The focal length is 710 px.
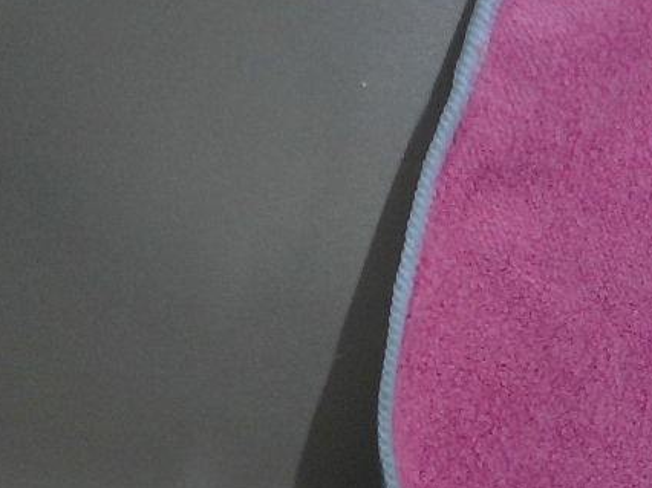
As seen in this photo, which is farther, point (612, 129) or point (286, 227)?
point (612, 129)

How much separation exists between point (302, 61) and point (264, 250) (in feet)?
0.149

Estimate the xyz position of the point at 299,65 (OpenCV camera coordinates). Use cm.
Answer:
(-0.6, -4.2, 17.0)

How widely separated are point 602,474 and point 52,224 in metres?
0.149

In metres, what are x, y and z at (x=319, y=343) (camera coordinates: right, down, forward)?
(-0.002, 0.024, 0.167)

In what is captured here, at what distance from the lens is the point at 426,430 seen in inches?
6.68

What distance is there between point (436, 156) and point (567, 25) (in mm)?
55

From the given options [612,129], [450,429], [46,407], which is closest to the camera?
[46,407]

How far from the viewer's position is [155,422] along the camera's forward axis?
15.7cm

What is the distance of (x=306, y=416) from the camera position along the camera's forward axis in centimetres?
16.6

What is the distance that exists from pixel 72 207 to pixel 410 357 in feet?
0.273

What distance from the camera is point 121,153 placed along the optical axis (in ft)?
0.519

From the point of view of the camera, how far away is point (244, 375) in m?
0.162

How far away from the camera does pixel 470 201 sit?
0.180 meters

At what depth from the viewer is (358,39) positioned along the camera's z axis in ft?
0.574

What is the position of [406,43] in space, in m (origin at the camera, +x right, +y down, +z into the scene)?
(0.020, -0.050, 0.178)

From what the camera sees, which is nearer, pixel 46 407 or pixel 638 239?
pixel 46 407

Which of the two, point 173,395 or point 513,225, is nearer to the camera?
point 173,395

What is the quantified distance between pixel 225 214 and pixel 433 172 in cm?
5.2

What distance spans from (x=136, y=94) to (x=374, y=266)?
2.60 inches

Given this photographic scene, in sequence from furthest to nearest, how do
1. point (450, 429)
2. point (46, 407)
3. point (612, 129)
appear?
1. point (612, 129)
2. point (450, 429)
3. point (46, 407)

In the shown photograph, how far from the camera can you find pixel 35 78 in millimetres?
154

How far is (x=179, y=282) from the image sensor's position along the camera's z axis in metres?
0.160
